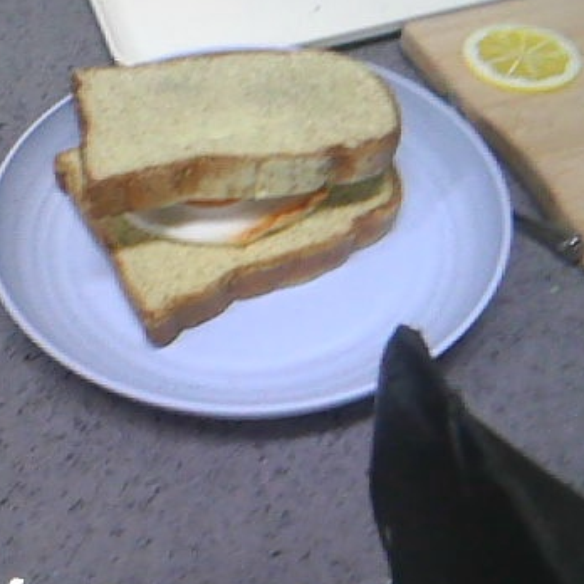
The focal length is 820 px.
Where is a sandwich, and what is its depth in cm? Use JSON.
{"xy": [227, 177], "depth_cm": 33.5}
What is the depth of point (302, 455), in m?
0.31
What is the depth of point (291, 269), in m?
0.35
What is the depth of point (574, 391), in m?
0.32
